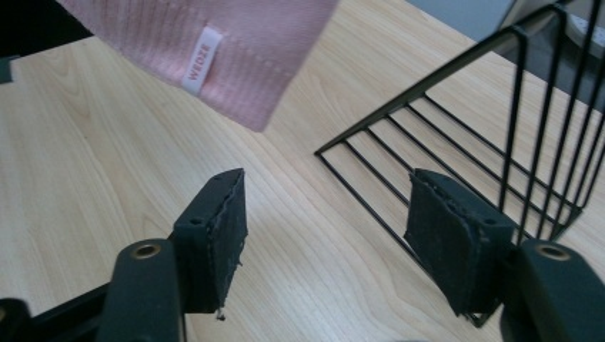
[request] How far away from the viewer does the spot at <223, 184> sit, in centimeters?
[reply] Approximately 9.1 cm.
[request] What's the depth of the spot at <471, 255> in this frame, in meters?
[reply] 0.072 m.
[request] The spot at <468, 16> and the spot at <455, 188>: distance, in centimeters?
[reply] Just about 150.7 cm.
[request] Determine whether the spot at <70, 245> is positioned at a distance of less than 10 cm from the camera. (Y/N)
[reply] N
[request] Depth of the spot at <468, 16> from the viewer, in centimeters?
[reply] That's 128.2 cm.
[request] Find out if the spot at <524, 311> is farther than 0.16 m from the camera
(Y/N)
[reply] N
